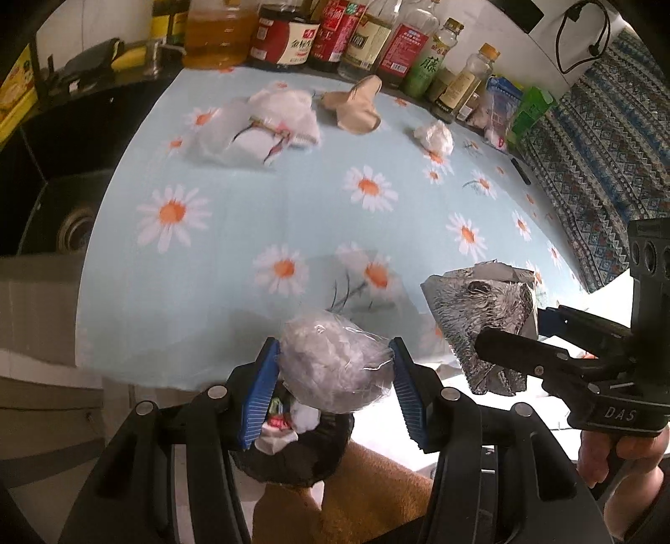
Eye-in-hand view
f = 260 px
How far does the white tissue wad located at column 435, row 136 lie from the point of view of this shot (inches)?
approx. 11.7 inches

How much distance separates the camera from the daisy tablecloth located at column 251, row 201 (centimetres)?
approx. 19.7 centimetres

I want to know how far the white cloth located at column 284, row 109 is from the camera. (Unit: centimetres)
approx. 20.7 centimetres

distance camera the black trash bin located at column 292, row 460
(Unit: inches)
approx. 17.6 inches

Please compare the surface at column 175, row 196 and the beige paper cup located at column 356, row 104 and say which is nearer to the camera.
the surface at column 175, row 196

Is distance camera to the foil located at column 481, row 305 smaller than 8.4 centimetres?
no

